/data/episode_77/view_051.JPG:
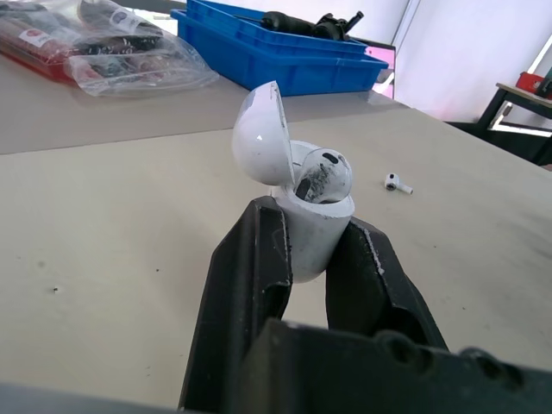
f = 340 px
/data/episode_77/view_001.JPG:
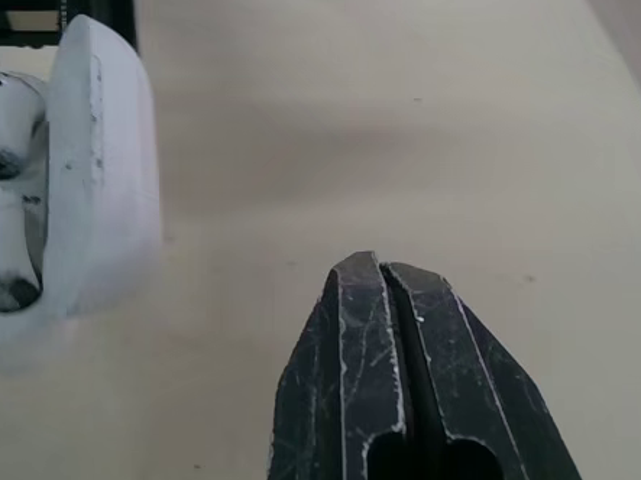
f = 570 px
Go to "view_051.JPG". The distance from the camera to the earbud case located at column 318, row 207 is 0.076 m.
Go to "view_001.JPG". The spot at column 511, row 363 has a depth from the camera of 0.068 m.
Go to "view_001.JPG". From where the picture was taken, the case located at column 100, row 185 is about 0.083 m away.
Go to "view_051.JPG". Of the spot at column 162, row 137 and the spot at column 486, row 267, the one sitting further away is the spot at column 162, row 137.
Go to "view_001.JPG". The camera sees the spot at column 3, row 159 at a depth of 0.093 m.
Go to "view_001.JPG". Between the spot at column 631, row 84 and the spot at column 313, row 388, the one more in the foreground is the spot at column 313, row 388.
